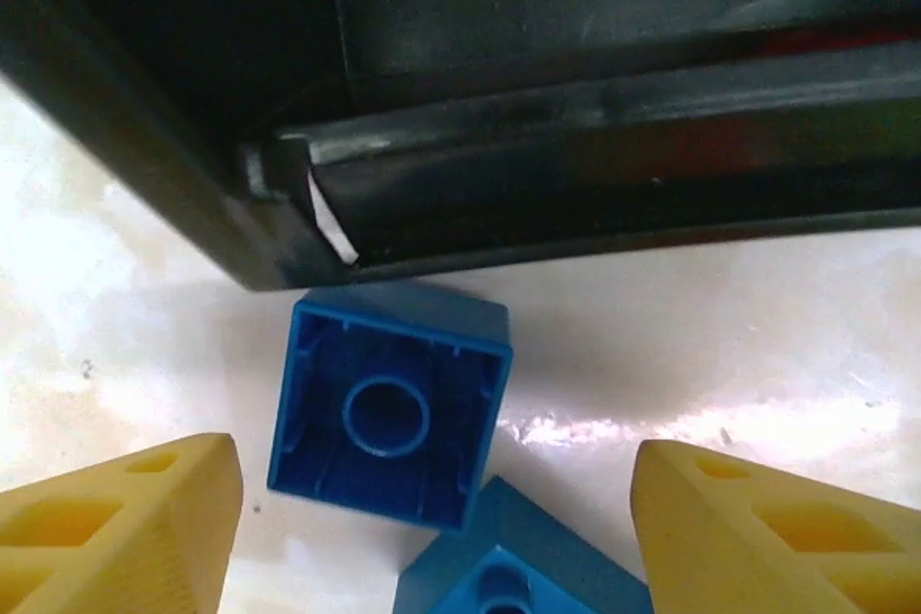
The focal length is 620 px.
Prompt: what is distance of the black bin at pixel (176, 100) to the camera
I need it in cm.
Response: 4.9

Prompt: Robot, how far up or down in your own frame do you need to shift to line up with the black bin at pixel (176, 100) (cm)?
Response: up 6.1

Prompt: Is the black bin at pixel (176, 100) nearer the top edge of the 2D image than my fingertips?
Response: yes

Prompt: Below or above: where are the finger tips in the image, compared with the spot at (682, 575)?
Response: above

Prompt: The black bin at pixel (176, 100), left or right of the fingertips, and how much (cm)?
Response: left 2.1

